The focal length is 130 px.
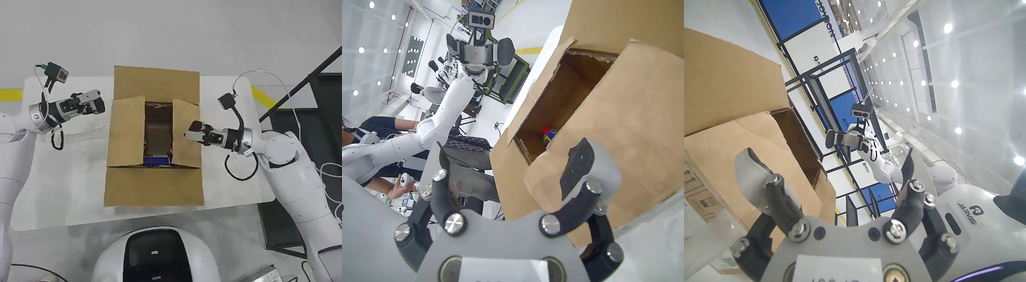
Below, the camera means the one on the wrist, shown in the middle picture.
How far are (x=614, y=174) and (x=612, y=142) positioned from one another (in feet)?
0.255

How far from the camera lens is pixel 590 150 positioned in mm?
79

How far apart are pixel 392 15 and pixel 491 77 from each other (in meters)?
5.752

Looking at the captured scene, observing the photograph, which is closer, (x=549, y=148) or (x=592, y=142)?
(x=592, y=142)

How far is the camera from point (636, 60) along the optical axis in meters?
0.115

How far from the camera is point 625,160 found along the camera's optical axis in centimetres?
12.2

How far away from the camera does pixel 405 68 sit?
16.248 feet

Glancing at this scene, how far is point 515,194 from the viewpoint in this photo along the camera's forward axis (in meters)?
0.273

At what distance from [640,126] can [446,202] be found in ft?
0.571

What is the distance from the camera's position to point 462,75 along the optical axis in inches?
15.46

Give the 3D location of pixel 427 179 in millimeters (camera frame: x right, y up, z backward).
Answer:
(-55, -29, -84)

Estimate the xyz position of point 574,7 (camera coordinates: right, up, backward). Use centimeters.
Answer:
(12.7, 25.5, -22.4)

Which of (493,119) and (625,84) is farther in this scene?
(493,119)

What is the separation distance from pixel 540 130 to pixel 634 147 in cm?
30.2

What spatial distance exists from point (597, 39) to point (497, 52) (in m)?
0.201

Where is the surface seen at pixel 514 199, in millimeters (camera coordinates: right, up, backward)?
(11, -136, -271)

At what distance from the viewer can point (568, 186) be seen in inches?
3.17

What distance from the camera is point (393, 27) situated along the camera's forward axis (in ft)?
13.755

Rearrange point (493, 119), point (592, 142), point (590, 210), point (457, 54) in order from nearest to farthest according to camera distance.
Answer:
point (590, 210)
point (592, 142)
point (457, 54)
point (493, 119)

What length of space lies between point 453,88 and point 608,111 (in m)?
0.423

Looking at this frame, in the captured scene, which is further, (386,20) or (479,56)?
(386,20)

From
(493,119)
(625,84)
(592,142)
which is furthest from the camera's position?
(493,119)

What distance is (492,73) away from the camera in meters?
1.677
